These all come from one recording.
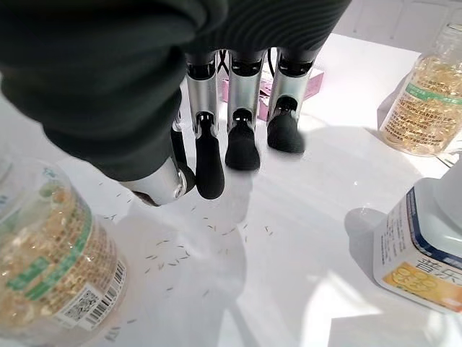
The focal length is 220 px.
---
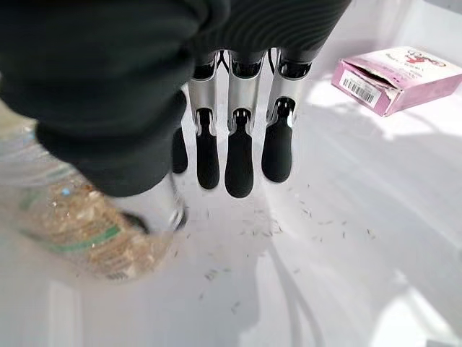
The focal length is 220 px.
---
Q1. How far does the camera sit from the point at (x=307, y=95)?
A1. 21.9 cm.

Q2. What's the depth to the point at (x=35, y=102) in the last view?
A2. 3.3 cm.

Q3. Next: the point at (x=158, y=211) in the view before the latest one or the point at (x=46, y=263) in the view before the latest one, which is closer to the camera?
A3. The point at (x=46, y=263) in the view before the latest one.

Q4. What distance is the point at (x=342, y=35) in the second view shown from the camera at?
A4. 20.5 cm.

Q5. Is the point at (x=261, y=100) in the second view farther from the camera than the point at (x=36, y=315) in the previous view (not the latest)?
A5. Yep.

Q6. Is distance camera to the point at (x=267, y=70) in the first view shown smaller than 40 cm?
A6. Yep.

